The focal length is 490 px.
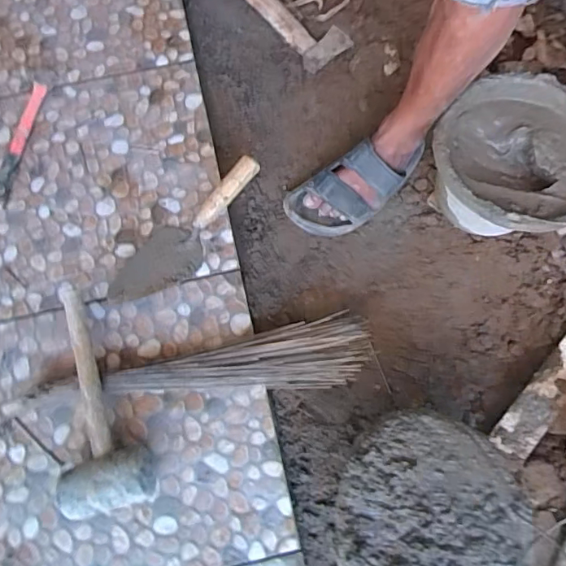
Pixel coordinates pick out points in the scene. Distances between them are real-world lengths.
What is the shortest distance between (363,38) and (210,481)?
812 mm

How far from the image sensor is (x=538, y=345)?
0.778 metres

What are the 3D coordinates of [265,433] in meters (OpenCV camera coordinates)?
(-0.025, 0.212, 0.697)

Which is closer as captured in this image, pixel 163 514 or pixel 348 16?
pixel 163 514

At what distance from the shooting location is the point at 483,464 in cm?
56.8

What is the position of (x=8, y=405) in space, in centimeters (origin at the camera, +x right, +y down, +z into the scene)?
(-39.6, 17.7, 71.2)

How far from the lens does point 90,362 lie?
2.242 feet

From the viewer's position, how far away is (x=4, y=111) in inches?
33.36

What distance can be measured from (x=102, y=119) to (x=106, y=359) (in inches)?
16.18

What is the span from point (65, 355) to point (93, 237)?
7.45 inches

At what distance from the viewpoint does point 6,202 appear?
0.795m

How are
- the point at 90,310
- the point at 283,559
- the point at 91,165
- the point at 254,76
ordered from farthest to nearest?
the point at 254,76 > the point at 91,165 > the point at 90,310 > the point at 283,559

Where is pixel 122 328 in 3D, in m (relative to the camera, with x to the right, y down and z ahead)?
(-0.241, 0.068, 0.741)

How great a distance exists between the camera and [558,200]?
2.221ft

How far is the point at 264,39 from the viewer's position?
91.7 cm

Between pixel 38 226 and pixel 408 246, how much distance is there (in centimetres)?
59.6

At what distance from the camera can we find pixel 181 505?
67.5 centimetres

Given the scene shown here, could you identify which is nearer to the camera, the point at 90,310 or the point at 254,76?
the point at 90,310

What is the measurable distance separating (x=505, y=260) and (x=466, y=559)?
1.527 ft

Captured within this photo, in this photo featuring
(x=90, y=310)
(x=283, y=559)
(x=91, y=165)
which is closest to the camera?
(x=283, y=559)

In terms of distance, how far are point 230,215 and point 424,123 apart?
0.332 meters

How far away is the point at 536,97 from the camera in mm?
733
